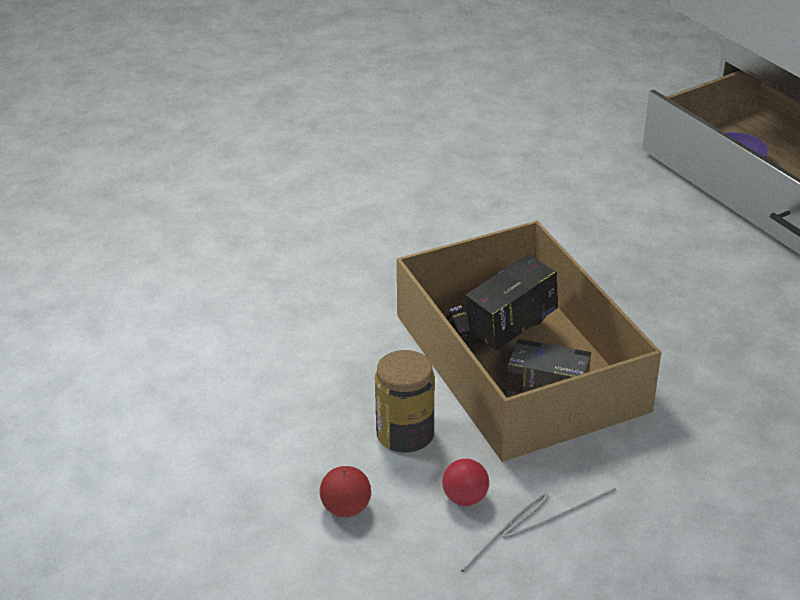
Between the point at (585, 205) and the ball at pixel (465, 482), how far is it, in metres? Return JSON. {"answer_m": 0.82}
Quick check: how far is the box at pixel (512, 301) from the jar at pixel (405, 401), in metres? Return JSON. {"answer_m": 0.24}
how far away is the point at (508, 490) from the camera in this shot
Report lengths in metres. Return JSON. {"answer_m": 1.90}
